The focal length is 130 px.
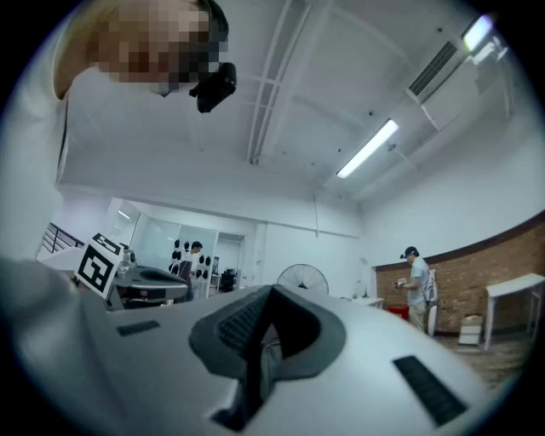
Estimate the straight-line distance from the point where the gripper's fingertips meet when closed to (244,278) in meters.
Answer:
3.112

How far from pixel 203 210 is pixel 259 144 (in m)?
1.547

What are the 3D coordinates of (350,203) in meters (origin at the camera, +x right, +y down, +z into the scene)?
(2.026, -0.476, 3.095)

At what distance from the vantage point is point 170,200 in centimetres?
189.3

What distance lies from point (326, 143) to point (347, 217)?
5.906 feet

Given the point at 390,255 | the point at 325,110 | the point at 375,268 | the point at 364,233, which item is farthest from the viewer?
the point at 364,233

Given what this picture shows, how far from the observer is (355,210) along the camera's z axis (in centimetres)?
306.2

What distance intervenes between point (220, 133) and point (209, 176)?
2.914 ft

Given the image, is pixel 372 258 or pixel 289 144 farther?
pixel 372 258

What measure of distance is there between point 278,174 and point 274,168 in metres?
0.164

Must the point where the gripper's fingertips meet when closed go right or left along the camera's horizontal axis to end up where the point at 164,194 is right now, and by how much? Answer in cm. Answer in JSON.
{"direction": "left", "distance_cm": 194.6}

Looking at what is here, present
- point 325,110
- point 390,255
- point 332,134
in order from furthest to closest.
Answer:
1. point 390,255
2. point 332,134
3. point 325,110

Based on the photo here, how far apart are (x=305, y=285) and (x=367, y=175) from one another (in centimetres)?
259.0

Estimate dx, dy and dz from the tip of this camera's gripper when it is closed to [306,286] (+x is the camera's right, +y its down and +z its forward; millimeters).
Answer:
(513, 942, 1698)

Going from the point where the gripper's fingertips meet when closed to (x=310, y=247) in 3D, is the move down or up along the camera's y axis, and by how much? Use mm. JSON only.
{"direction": "down", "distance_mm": 452}

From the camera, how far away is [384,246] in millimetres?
2282

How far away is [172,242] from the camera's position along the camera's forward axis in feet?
10.953

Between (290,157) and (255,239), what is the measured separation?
8.744 feet

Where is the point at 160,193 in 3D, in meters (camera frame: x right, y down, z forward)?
(-2.044, -0.496, 1.865)

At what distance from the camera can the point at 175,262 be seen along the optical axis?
10.452 ft

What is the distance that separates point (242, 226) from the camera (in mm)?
4155

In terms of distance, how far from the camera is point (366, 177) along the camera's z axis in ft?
7.952

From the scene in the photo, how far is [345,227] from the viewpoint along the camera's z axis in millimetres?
2773

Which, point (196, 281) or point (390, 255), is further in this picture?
point (196, 281)

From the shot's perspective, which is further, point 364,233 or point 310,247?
point 364,233

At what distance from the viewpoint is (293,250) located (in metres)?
2.277

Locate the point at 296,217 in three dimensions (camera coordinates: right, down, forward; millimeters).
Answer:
(452, -69, 2490)
